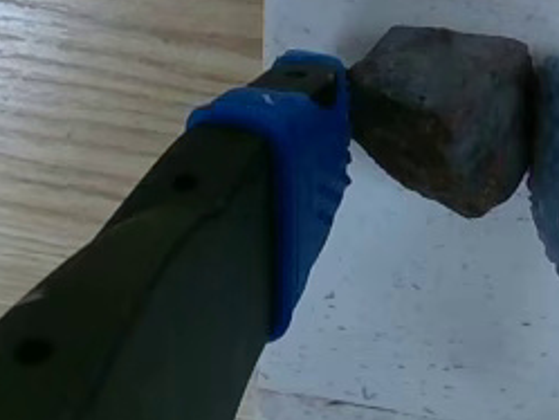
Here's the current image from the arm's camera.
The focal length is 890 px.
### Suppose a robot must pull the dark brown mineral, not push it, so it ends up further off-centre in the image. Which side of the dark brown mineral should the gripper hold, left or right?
right

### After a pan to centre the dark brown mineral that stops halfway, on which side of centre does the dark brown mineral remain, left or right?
right

